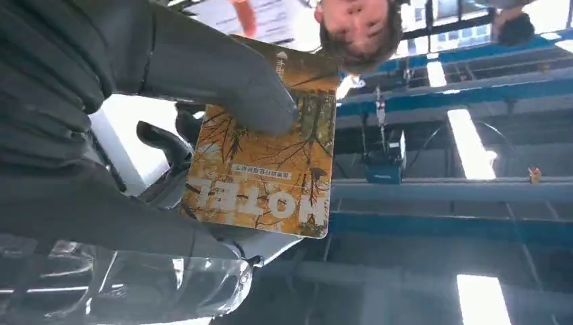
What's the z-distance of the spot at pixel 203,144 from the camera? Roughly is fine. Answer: Around 12 centimeters
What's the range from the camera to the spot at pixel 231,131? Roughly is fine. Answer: Around 12 centimeters
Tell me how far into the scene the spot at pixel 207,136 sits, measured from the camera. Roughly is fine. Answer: Around 12 centimeters
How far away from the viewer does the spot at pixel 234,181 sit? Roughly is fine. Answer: Around 11 centimeters
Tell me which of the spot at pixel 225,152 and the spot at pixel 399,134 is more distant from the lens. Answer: The spot at pixel 399,134
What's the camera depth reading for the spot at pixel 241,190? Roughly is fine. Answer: Around 11 centimeters
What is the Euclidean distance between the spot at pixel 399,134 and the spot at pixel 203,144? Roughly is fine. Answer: Around 217 centimeters
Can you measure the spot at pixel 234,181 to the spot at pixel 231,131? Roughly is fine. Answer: Around 2 centimeters
